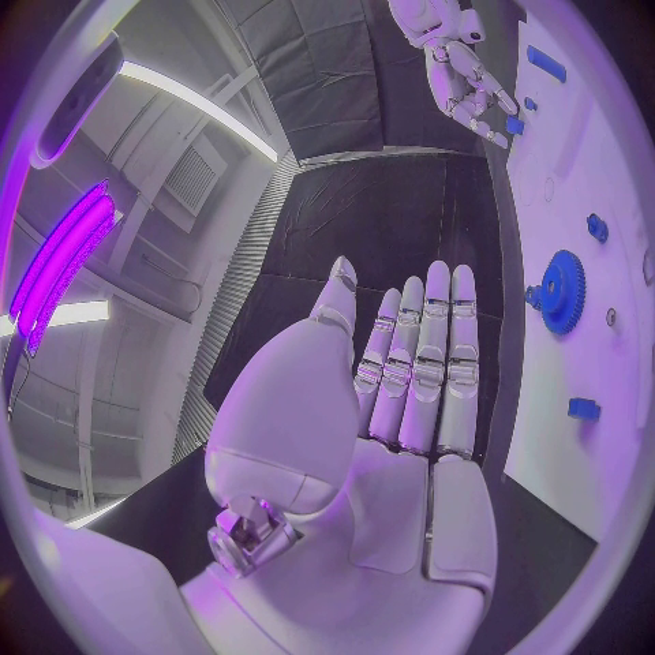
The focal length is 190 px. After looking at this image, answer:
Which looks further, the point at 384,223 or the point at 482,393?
the point at 384,223

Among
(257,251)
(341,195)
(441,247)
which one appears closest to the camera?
(441,247)

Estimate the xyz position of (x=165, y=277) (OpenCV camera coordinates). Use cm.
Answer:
(-159.3, -40.2, 134.1)

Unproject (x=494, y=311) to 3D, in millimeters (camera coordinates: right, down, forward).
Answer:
(591, -51, 506)

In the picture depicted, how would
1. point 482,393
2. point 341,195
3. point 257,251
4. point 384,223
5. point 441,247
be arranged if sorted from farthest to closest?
point 257,251 > point 341,195 > point 384,223 > point 441,247 > point 482,393

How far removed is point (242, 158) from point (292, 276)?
1888mm

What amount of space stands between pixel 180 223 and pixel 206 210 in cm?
31.9

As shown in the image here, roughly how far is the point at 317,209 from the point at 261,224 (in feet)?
1.749

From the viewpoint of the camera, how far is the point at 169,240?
4.259 ft

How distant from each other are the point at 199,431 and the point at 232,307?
2.494 feet

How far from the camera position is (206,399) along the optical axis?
106.0cm

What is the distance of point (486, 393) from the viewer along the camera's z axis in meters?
0.467

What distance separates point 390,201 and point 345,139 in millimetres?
560

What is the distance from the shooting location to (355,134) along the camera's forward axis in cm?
93.9

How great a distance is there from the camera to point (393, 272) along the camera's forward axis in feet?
2.383

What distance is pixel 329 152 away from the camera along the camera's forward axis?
110.1 cm

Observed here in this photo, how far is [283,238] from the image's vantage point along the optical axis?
111.1 centimetres

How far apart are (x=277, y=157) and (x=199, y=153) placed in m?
0.816

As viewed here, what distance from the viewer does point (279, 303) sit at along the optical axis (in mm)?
974

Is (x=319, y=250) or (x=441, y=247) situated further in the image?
(x=319, y=250)

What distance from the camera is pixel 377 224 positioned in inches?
32.43

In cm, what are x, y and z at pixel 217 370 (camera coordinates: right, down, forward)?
(-74.5, 21.7, 107.6)

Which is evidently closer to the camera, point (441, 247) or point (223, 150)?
point (441, 247)
